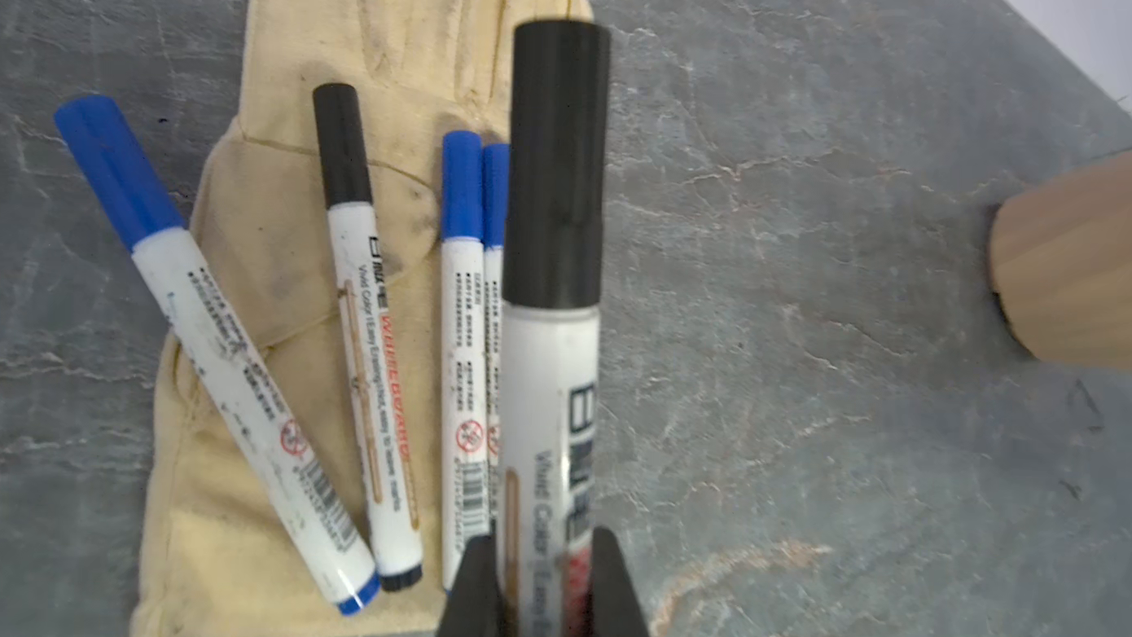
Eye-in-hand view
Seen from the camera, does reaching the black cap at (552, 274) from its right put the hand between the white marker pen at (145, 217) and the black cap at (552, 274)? No
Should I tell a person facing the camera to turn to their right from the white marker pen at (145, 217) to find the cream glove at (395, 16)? No
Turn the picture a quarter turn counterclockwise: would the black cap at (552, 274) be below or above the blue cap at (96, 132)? Above
